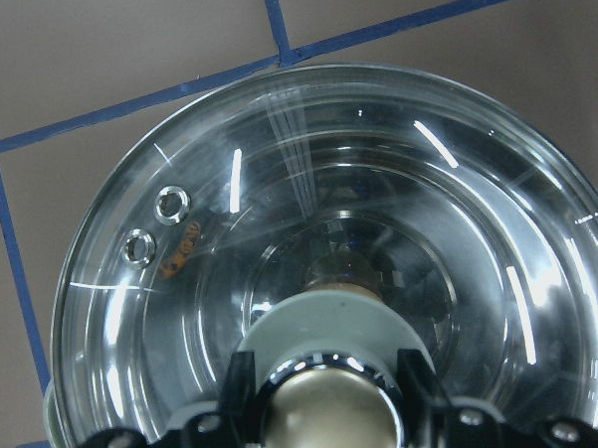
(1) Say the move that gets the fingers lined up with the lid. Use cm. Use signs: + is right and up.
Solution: (1, 6)
